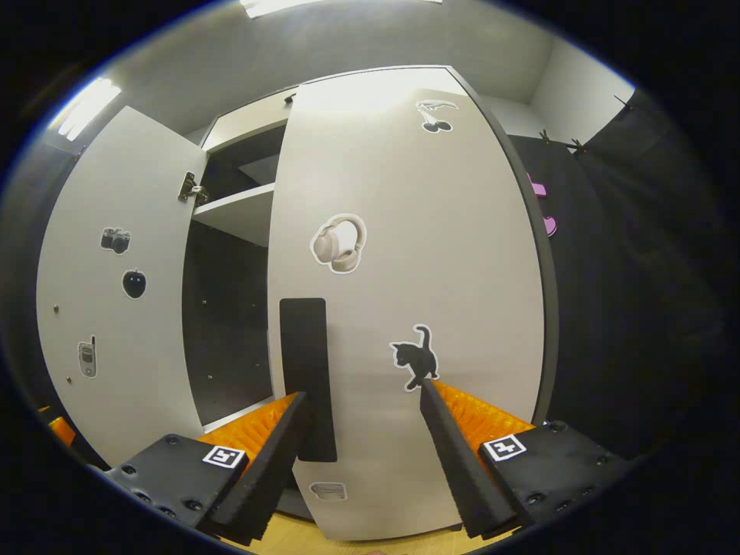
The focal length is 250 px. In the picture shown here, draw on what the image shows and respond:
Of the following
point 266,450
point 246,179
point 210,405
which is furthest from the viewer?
point 246,179

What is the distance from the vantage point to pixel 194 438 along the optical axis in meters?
0.252

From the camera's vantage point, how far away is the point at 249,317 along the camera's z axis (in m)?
0.522

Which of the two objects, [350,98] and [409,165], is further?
[350,98]

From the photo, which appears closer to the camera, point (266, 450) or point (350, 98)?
point (266, 450)

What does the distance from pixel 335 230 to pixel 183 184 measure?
33.0 cm

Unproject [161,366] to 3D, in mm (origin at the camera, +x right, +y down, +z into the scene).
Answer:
(-308, 149, 245)

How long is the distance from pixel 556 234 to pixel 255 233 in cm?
86.1

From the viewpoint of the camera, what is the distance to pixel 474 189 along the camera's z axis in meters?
0.204

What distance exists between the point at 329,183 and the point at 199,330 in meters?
0.359

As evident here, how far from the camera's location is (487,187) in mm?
203

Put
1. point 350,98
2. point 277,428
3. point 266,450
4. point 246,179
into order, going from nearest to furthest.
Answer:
point 266,450 → point 277,428 → point 350,98 → point 246,179

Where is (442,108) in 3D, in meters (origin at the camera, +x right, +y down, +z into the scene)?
(0.096, -0.242, 0.232)

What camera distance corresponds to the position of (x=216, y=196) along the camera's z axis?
0.398 m

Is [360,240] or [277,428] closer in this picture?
[277,428]

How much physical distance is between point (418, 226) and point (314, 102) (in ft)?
0.890

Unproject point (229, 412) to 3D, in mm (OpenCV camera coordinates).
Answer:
(-290, 320, 380)

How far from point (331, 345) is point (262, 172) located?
50.9 cm

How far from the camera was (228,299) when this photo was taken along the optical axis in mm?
450

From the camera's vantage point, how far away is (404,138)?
0.226 m

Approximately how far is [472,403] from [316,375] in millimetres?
106

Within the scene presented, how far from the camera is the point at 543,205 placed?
2.102ft

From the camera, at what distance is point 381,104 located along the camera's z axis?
24.5cm
